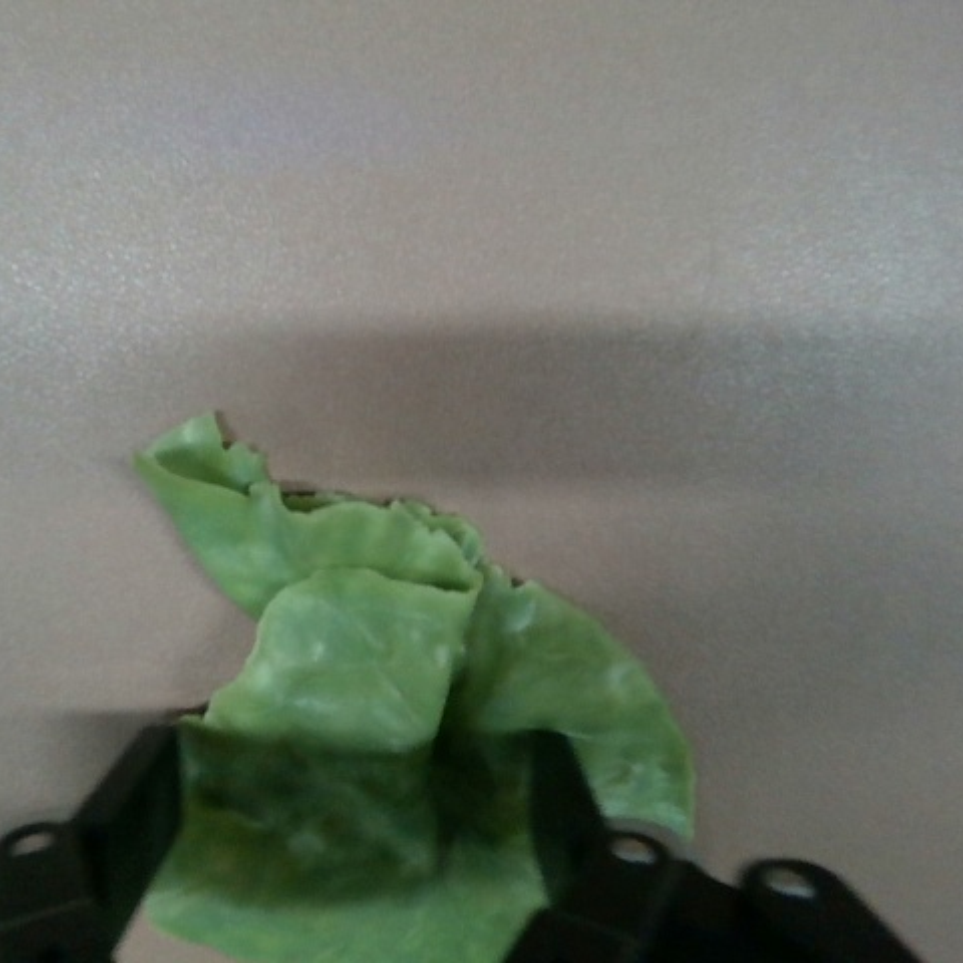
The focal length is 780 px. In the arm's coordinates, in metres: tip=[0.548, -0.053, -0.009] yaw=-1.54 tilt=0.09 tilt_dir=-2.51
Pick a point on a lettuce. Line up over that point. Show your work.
Lettuce: at (354, 827)
Where the gripper would land: (354, 784)
Offset right in the image ≈ 0.000 m
Offset up in the image ≈ 0.005 m (measured parallel to the ground, though from here the point appears below the landing spot)
Image right, in the arm's axes = (cos(yaw), sin(yaw)) = (cos(-1.54), sin(-1.54)) = (0.031, -1.000)
Image up, in the arm's axes = (-sin(yaw), cos(yaw)) = (1.000, 0.031)
Move = offset right × image right + offset up × image up = 0.000 × (0.031, -1.000) + 0.005 × (1.000, 0.031) = (0.005, 0.000) m
Goal = tip + move = (0.548, -0.053) + (0.005, 0.000) = (0.553, -0.053) m
Length of the move = √(0.005² + 0.000²) = 0.005 m
Lined up to begin with (within 0.02 m)? 0.005 < 0.02, so yes
